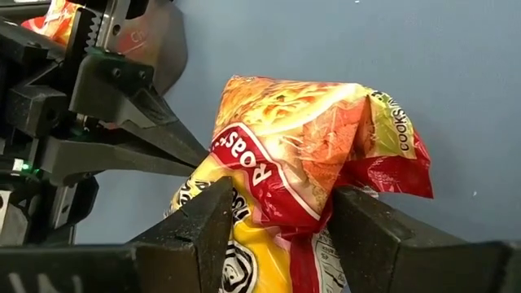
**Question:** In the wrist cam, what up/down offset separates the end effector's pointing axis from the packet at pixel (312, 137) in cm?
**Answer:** 2.6 cm up

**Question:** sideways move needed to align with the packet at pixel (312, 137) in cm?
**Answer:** 0.8 cm to the right

